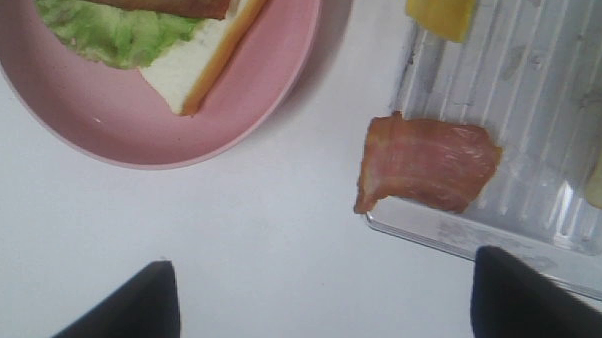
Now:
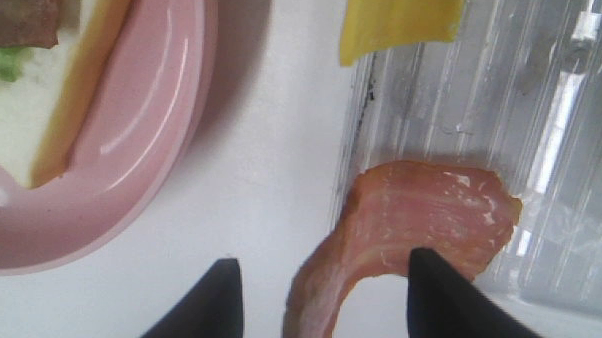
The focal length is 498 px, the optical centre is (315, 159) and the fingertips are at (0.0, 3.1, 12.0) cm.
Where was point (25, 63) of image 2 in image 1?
[197, 31]
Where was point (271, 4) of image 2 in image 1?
[349, 15]
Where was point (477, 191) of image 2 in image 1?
[472, 142]
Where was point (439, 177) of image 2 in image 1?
[448, 132]
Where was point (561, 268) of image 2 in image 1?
[526, 201]
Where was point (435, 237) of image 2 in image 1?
[443, 174]
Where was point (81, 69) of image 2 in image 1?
[229, 39]
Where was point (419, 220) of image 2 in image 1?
[433, 162]
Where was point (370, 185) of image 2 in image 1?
[403, 130]
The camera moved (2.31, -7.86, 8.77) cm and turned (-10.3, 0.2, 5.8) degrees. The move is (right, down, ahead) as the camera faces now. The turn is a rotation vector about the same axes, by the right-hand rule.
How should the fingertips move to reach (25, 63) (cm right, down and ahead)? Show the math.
Same point in image 1: (197, 31)
Lens distortion: small
Without the rotation = (197, 31) rotated by (10.3, -0.2, -5.8) degrees = (170, -56)
Parallax in x = 170 − 25 = 145 px
Pixels from centre = 170 − 315 = -145 px
Depth = (focal length × move right − pixels from centre × move ahead) / parallax = (498 × 2.31 − (-145) × 8.77) / 145 = (1150.38 − (-1271.65)) / 145 = 2422.03 / 145 = 16.7 cm
Right of the camera = (x − centre x) × depth / focal length = (25 − 315) × 16.7 / 498 = -9.7 cm
Down from the camera = (y − centre y) × depth / focal length = (63 − 159) × 16.7 / 498 = -3.2 cm
From the fingertips = (right, down, depth) − fingertips = (-9.7, -3.2, 16.7) − (0.0, 3.1, 12.0) = (-9.7, -6.3, 4.7) cm
Would the fingertips close on that exact spot? no
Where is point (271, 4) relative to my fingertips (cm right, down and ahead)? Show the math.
Same point in image 1: (349, 15)
Lens distortion: small
Without the rotation = (349, 15) rotated by (10.3, -0.2, -5.8) degrees = (329, -91)
Parallax in y = -91 − 4 = -95 px
Pixels from centre = -91 − 159 = -250 px
Depth = (focal length × move down − pixels from centre × move ahead) / parallax = (498 × (-7.86) − (-250) × 8.77) / (-95) = (-3914.28 − (-2192.5)) / (-95) = -1721.78 / (-95) = 18.1 cm
Right of the camera = (x − centre x) × depth / focal length = (271 − 315) × 18.1 / 498 = -1.6 cm
Down from the camera = (y − centre y) × depth / focal length = (4 − 159) × 18.1 / 498 = -5.6 cm
From the fingertips = (right, down, depth) − fingertips = (-1.6, -5.6, 18.1) − (0.0, 3.1, 12.0) = (-1.6, -8.7, 6.1) cm
Would the fingertips close on that exact spot? no
